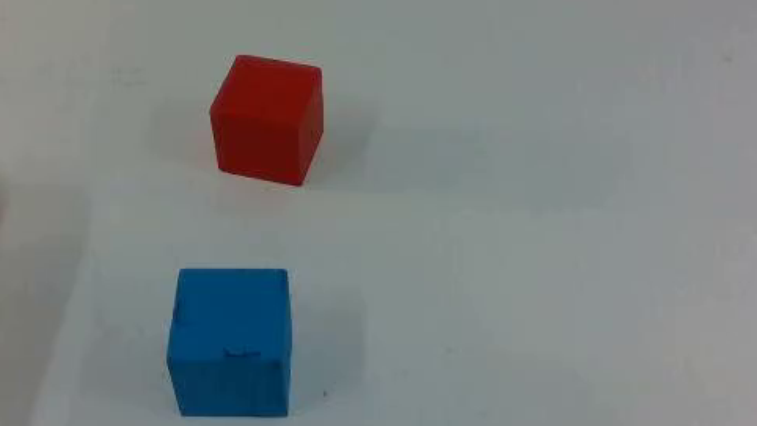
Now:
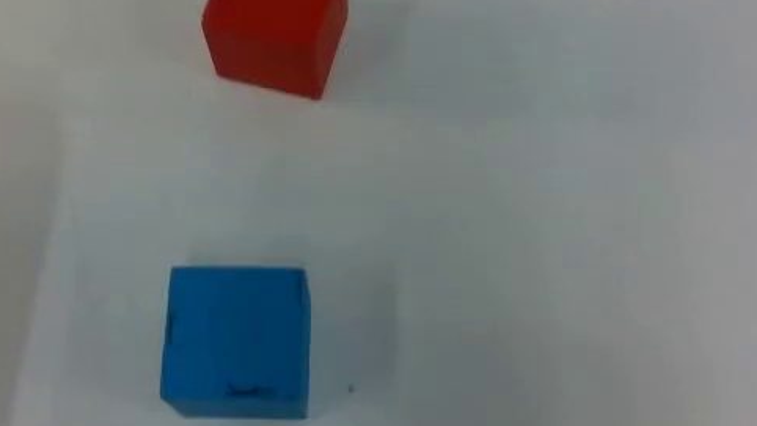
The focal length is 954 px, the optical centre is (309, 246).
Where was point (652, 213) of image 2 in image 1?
[574, 261]
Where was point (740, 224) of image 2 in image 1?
[646, 269]
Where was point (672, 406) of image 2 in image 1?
[601, 401]
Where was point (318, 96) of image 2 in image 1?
[300, 183]
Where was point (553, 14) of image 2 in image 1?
[487, 130]
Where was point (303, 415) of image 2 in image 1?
[286, 409]
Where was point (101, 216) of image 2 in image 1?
[119, 267]
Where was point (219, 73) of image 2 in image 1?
[220, 166]
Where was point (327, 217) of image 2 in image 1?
[308, 267]
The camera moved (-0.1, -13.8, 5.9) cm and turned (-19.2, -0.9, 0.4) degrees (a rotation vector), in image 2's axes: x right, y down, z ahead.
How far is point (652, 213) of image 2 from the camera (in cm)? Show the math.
Match in image 1: (574, 261)
Lens distortion: small
Without the rotation = (574, 261) rotated by (19.2, 0.9, -0.4) degrees = (604, -72)
Parallax in y = -72 − 213 = -285 px
Pixels from centre = -72 − 246 = -318 px
Depth = (focal length × move down − pixels from centre × move ahead) / parallax = (954 × (-13.8) − (-318) × 5.9) / (-285) = (-13165.2 − (-1876.2)) / (-285) = -11289 / (-285) = 39.6 cm
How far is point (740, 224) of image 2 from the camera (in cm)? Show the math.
Match in image 1: (646, 269)
Lens distortion: small
Without the rotation = (646, 269) rotated by (19.2, 0.9, -0.4) degrees = (680, -64)
Parallax in y = -64 − 224 = -288 px
Pixels from centre = -64 − 246 = -310 px
Depth = (focal length × move down − pixels from centre × move ahead) / parallax = (954 × (-13.8) − (-310) × 5.9) / (-288) = (-13165.2 − (-1829)) / (-288) = -11336.2 / (-288) = 39.4 cm
